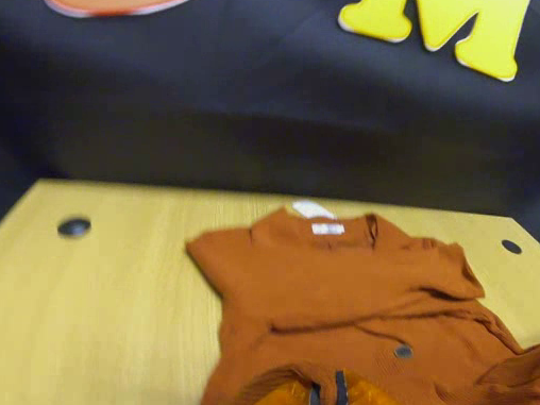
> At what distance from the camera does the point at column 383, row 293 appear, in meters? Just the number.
0.404
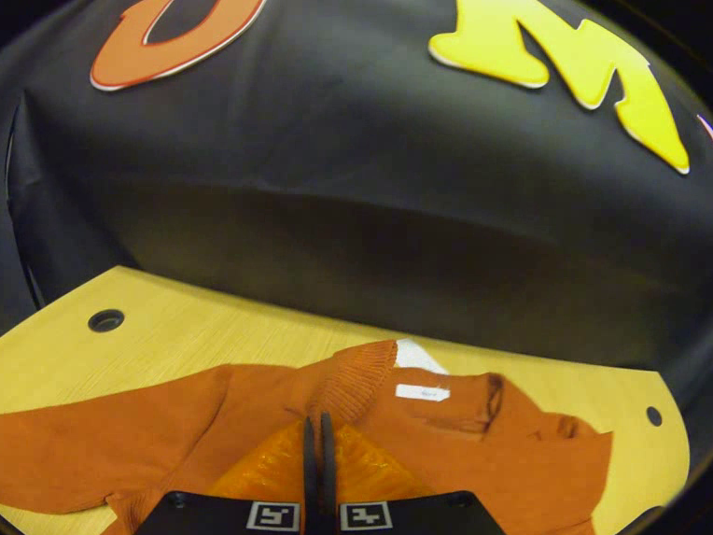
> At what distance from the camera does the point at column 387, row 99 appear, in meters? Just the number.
0.226
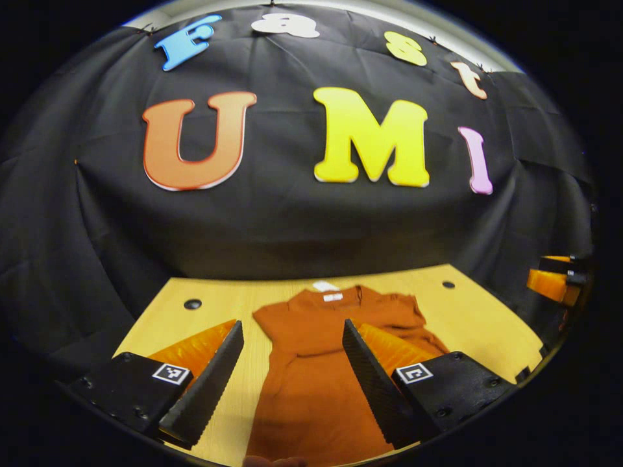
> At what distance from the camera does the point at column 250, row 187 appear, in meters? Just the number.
0.515
